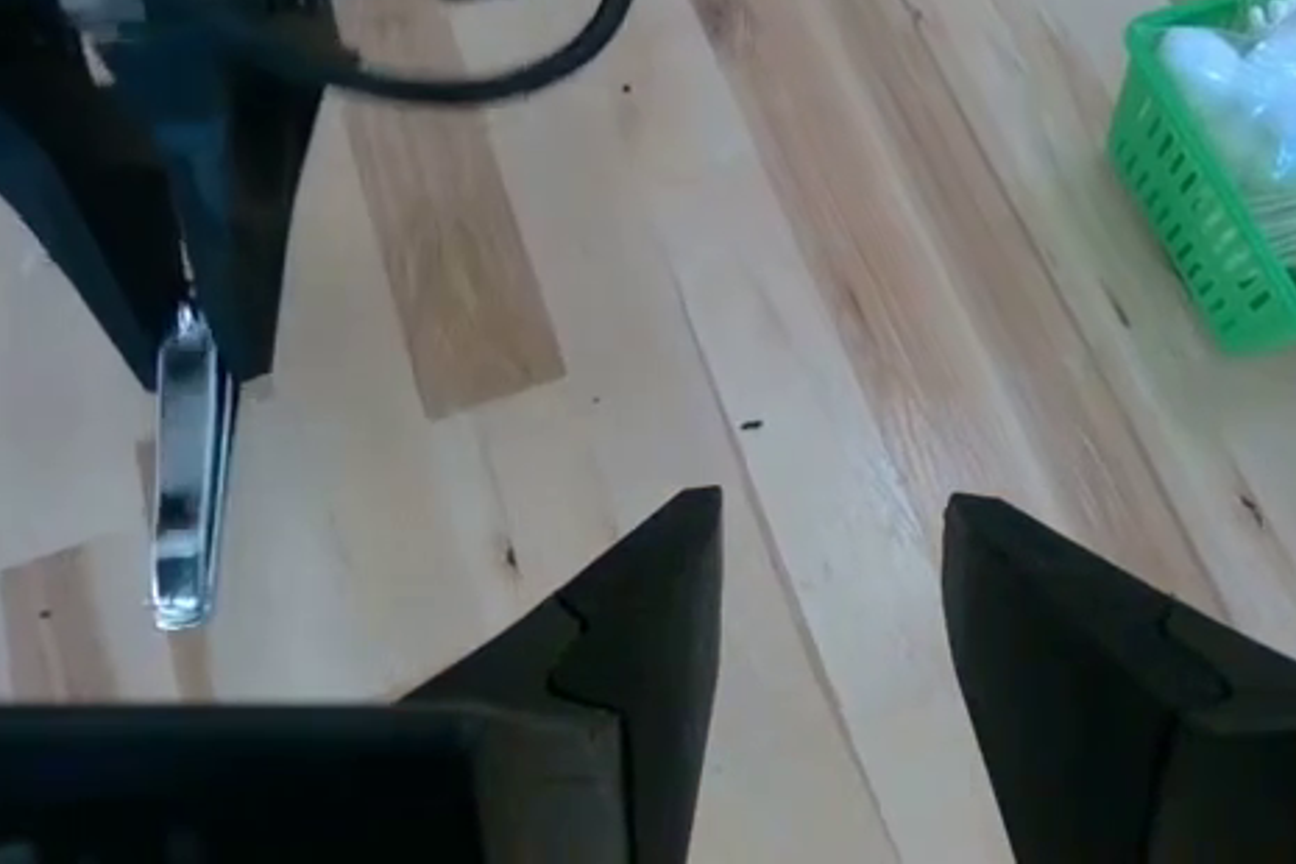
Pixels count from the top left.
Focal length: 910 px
How long is the clipper from one end to the other, in cm? Answer in JSON.
Answer: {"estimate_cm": 6.8}
